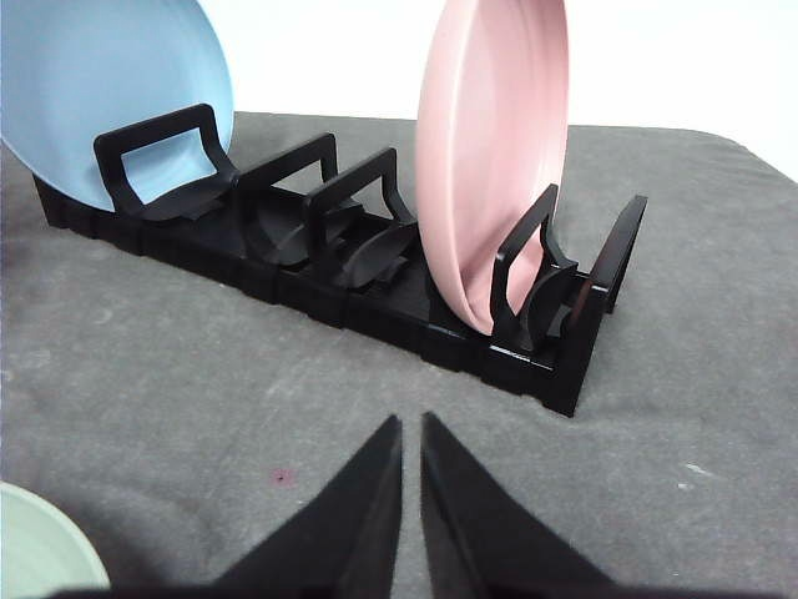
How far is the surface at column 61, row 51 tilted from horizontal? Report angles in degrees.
77

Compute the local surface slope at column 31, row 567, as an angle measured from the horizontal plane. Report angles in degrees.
24

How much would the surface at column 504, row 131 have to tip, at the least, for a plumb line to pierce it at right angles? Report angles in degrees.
84

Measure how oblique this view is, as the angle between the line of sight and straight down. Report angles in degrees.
56

